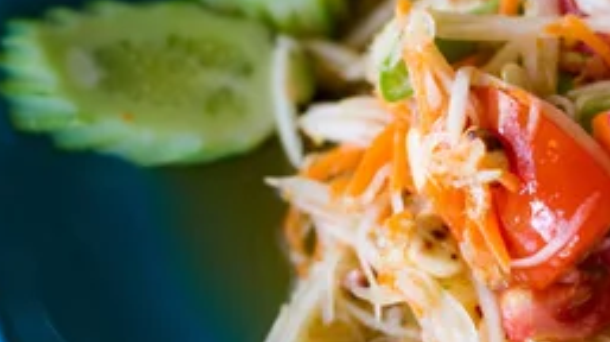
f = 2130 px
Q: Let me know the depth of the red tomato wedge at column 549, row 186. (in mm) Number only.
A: 436
